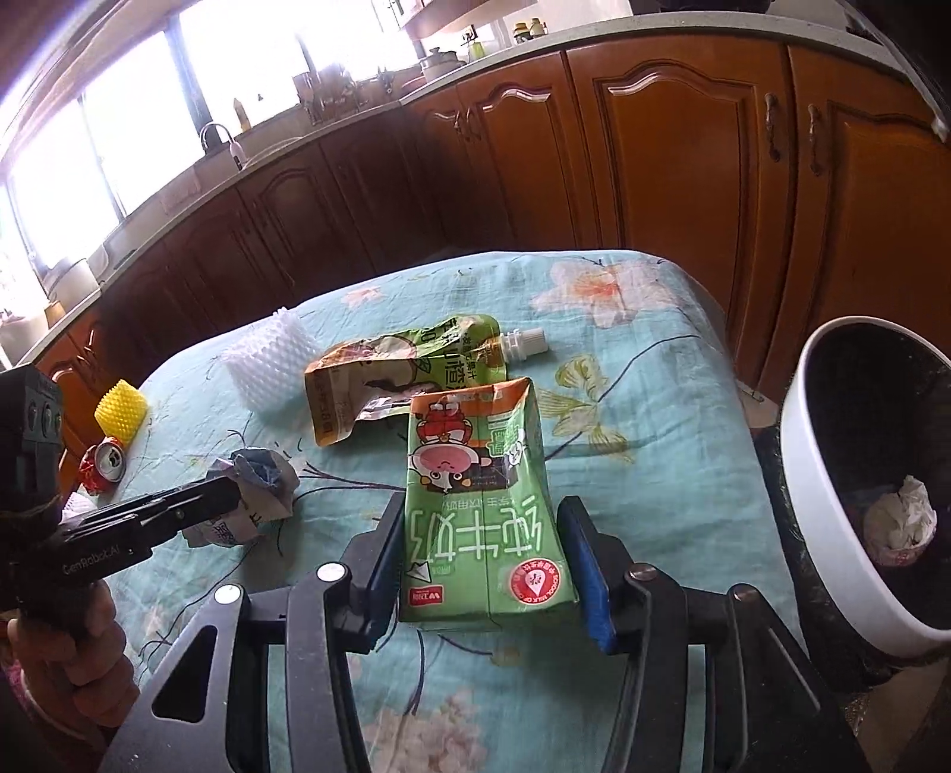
Let me know whether the green milk carton exceeds 0.018 meters in width.
yes
Depth estimate for the green milk carton, please. Tell me briefly.
The green milk carton lies at roughly 0.105 meters from the camera.
